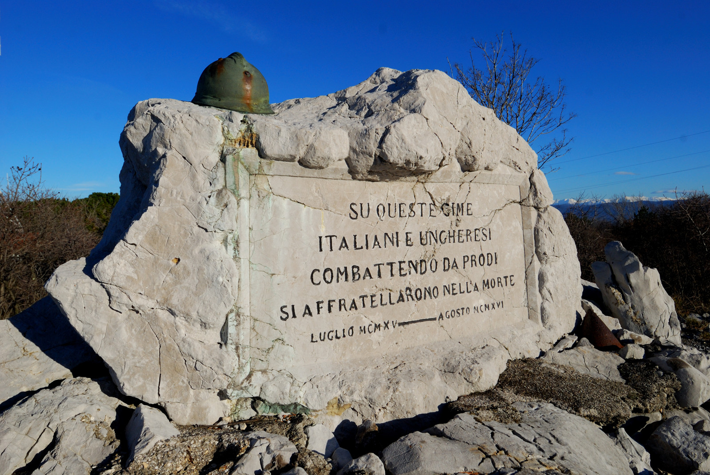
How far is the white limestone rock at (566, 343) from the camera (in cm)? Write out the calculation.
Opposite edges: (553, 350), (577, 336)
Actual size ≈ 26.6 cm
Size in pixels = sqrt((577 - 553)^2 + (350 - 336)^2) = 28 px
Focal length ≈ 420 px
Depth = focal length * actual size / size in pixels = 420 * 26.6 / 28 = 399.0 cm
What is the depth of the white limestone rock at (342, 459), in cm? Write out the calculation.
Opposite edges: (332, 465), (349, 451)
Actual size ≈ 12.4 cm
Size in pixels = sqrt((349 - 332)^2 + (465 - 451)^2) = 22 px
Depth = focal length * actual size / size in pixels = 420 * 12.4 / 22 = 236.7 cm
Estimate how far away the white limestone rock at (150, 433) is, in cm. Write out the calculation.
Opposite edges: (125, 466), (180, 432)
Actual size ≈ 33.9 cm
Size in pixels = sqrt((180 - 125)^2 + (466 - 432)^2) = 65 px
Depth = focal length * actual size / size in pixels = 420 * 33.9 / 65 = 219.0 cm
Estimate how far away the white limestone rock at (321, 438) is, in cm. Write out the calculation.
Opposite edges: (306, 445), (339, 446)
Actual size ≈ 19.7 cm
Size in pixels = sqrt((339 - 306)^2 + (446 - 445)^2) = 33 px
Depth = focal length * actual size / size in pixels = 420 * 19.7 / 33 = 250.7 cm
